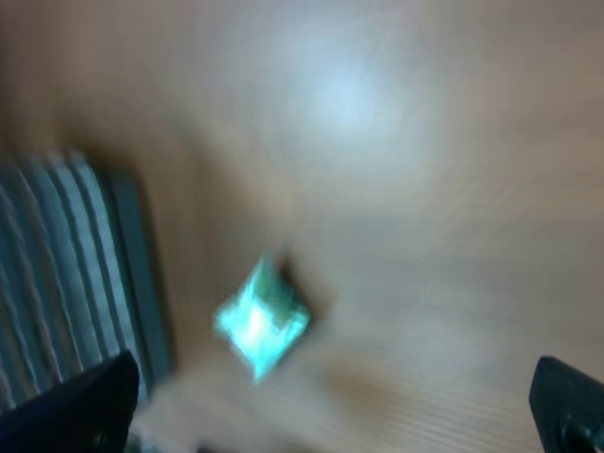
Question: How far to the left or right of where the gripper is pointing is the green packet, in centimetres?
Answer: 7.1 centimeters left

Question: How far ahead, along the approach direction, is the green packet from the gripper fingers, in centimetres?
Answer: 24.0 centimeters

